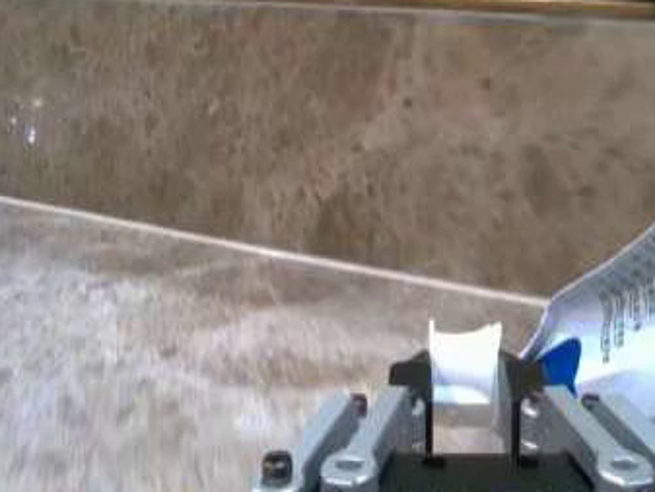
Q1. how far away is the spot at 129,162 from the camera in this shot
A1. 0.465 metres

Q2. how far away is the spot at 648,201 from the camera in this shot
A2. 0.306 metres

Q3. how far away is the spot at 271,210 from the camera in this shot
A3. 0.420 metres

Q4. how far away is the spot at 135,170 from the camera in this shot
A4. 0.465 metres

Q5. how far away is the spot at 648,199 from the camera in this shot
A5. 0.306 metres

Q6. how far away is the spot at 383,333 from the camera in this shot
A6. 0.347 metres

